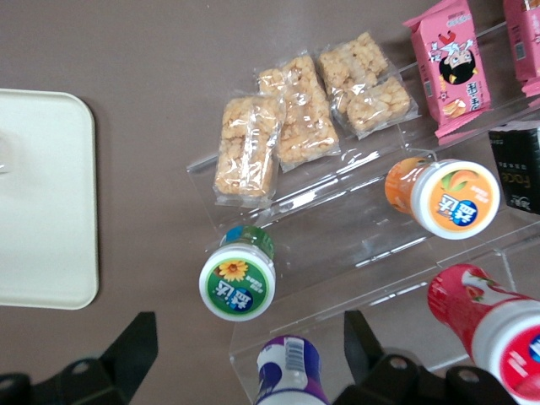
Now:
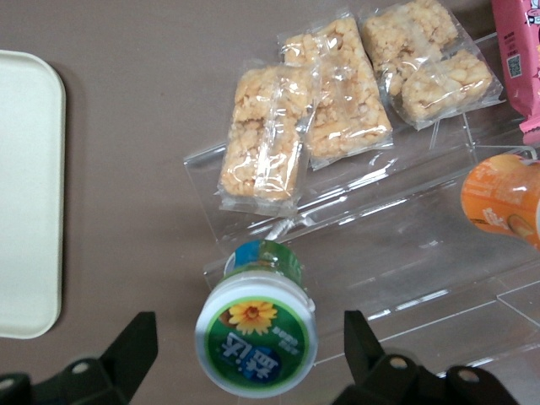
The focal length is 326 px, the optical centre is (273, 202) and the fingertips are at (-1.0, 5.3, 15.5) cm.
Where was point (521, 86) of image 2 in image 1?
[433, 103]
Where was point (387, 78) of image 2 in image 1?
[336, 100]
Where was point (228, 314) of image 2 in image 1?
[218, 269]
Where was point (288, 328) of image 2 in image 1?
[255, 276]
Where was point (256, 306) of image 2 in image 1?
[235, 263]
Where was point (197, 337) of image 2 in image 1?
[200, 283]
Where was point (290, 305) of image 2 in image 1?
[256, 263]
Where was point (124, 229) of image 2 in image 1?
[144, 222]
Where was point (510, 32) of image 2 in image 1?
[423, 64]
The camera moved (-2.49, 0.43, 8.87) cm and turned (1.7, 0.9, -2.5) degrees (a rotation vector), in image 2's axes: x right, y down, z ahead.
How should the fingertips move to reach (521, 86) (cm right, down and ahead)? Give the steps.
In image 1: (433, 103)
Lens distortion: small
With the camera's turn undone = (433, 103) rotated by (-1.7, -0.9, 2.5) degrees = (429, 121)
Shift in x = 429 - 521 = -92 px
Pixels from centre = 429 - 273 = 156 px
Depth = (focal length * move right - pixels from centre * move ahead) / shift = (326 * (-2.49) - 156 * 8.87) / (-92) = (-811.74 - 1383.72) / (-92) = -2195.46 / (-92) = 23.9 cm
Right of the camera ≈ 18.4 cm
Down from the camera ≈ -8.6 cm
From the fingertips = (right, down, depth) - fingertips = (18.4, -8.6, 23.9) - (-1.0, 5.3, 15.5) = (19.4, -13.9, 8.4) cm
Is that point where the fingertips would close? no
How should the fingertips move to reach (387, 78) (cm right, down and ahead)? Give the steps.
In image 1: (336, 100)
Lens distortion: small
With the camera's turn undone = (336, 100) rotated by (-1.7, -0.9, 2.5) degrees = (334, 113)
Shift in x = 334 - 387 = -53 px
Pixels from centre = 334 - 273 = 61 px
Depth = (focal length * move right - pixels from centre * move ahead) / shift = (326 * (-2.49) - 61 * 8.87) / (-53) = (-811.74 - 541.07) / (-53) = -1352.81 / (-53) = 25.5 cm
Right of the camera = (x - centre x) * depth / focal length = (387 - 273) * 25.5 / 326 = 8.9 cm
Down from the camera = (y - centre y) * depth / focal length = (78 - 202) * 25.5 / 326 = -9.7 cm
From the fingertips = (right, down, depth) - fingertips = (8.9, -9.7, 25.5) - (-1.0, 5.3, 15.5) = (9.9, -15.0, 10.0) cm
Is that point where the fingertips would close? no
